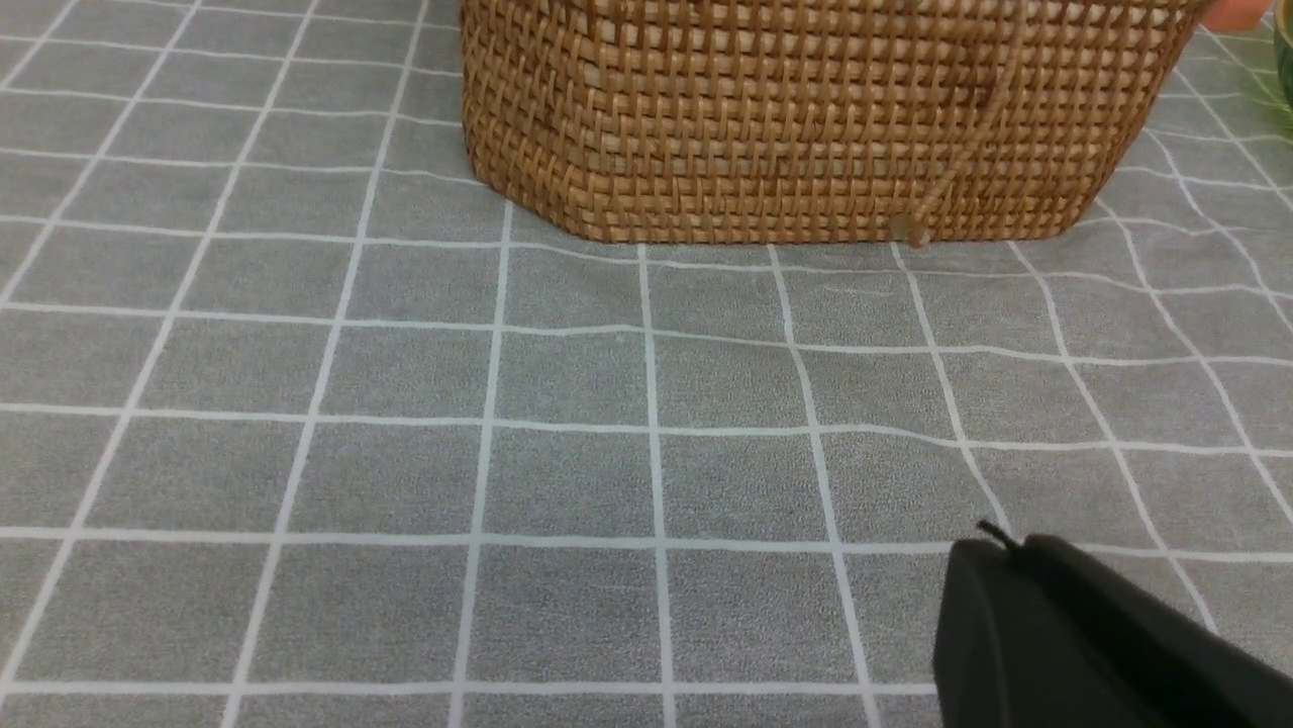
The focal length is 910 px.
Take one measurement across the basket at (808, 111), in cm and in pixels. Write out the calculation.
Real size ~ 24.8 cm
Edges: (463, 123), (1144, 123)
Apparent size = 1144 - 463 = 681 px
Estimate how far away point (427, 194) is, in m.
0.335
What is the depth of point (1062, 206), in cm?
35.2
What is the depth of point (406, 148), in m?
0.353
